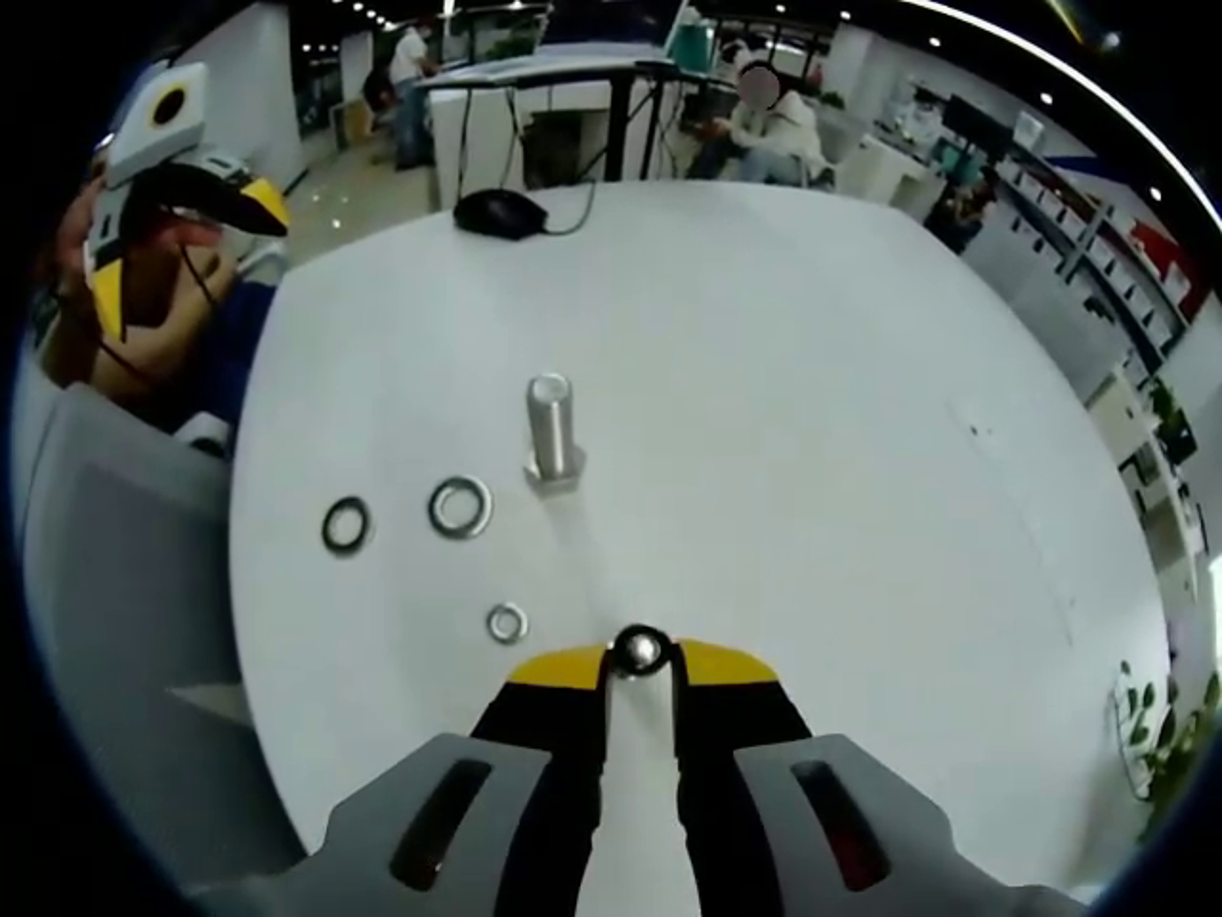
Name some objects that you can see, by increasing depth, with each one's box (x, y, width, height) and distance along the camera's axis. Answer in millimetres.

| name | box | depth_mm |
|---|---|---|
| silver metal bolt | [628, 634, 33, 35] | 121 |
| metal washer ring | [487, 602, 42, 44] | 173 |
| silver metal bolt | [527, 373, 57, 120] | 194 |
| metal washer ring | [428, 476, 65, 65] | 206 |
| black computer mouse | [453, 189, 95, 52] | 329 |

